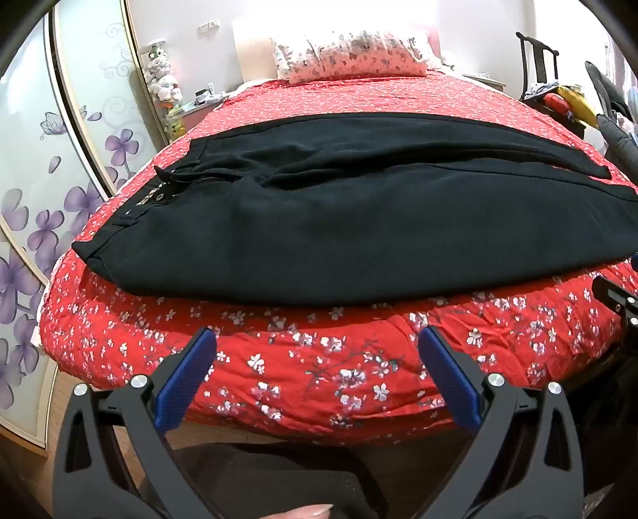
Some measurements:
Q: For the spot at pixel (171, 105) and the spot at pixel (319, 331), whose distance to the camera is larger?
A: The spot at pixel (171, 105)
Q: Where in the image can you see the flowered pillow? If something is missing from the image, reply "skip".
A: (351, 52)
Q: Find the distance between the red flowered bedspread at (319, 379) and the spot at pixel (352, 311). If something is missing from the image, reply "skip".
A: ~4.7 centimetres
